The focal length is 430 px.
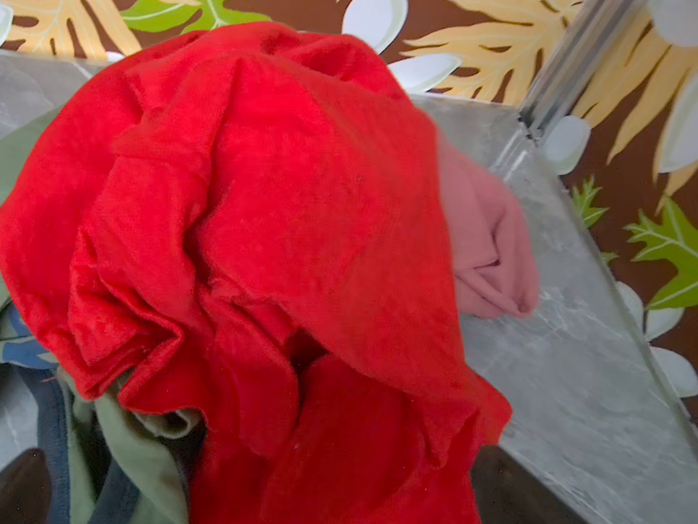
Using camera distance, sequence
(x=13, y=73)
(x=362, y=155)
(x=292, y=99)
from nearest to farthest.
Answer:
(x=292, y=99), (x=362, y=155), (x=13, y=73)

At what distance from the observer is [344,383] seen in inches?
8.40

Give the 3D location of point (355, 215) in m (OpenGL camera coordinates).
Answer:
(0.001, 0.019, -0.190)

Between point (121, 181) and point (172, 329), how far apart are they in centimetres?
6.9

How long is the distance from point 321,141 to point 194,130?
2.10 inches

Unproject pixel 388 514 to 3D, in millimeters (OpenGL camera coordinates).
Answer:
(17, -122, -240)

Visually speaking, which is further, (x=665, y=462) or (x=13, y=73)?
(x=13, y=73)

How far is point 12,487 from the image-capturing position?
0.073m

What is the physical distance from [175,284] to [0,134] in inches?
12.45

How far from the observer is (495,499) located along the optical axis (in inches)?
3.81

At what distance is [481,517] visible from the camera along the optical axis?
0.103 m

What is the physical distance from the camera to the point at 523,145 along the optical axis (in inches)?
19.54

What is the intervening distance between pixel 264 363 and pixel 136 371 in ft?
0.189

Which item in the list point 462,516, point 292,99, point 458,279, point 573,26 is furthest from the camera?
point 573,26

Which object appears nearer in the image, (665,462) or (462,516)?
(462,516)

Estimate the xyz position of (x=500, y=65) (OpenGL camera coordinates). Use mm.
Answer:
(168, 214, -525)

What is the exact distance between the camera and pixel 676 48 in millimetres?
427

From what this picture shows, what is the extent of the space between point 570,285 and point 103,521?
0.361 m

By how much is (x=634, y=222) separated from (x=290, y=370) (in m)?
0.398

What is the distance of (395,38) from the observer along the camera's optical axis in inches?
18.85

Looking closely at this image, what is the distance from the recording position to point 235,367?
0.705ft

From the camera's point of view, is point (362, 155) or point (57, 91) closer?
point (362, 155)

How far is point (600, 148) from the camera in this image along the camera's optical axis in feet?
1.657
